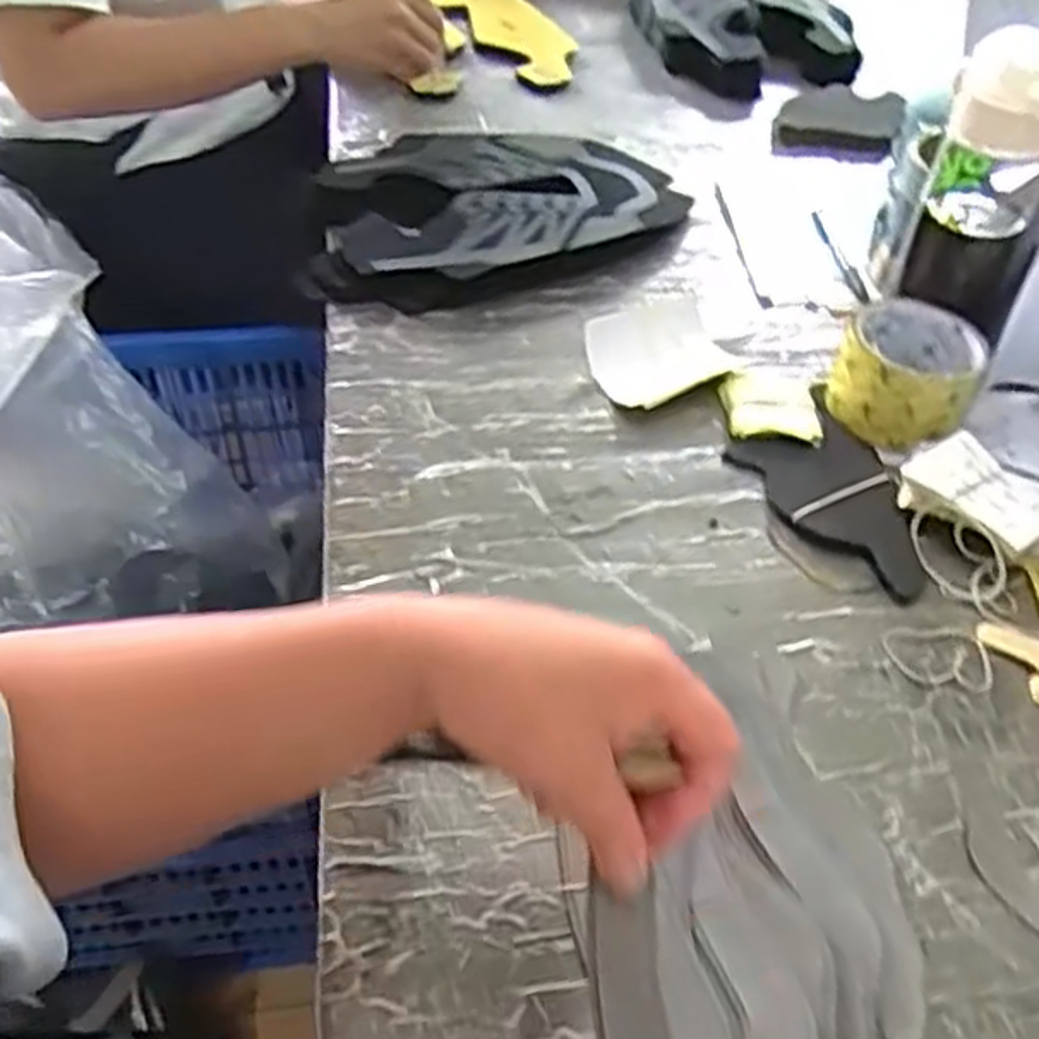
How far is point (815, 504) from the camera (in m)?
0.63
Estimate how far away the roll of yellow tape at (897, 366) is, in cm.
68.1
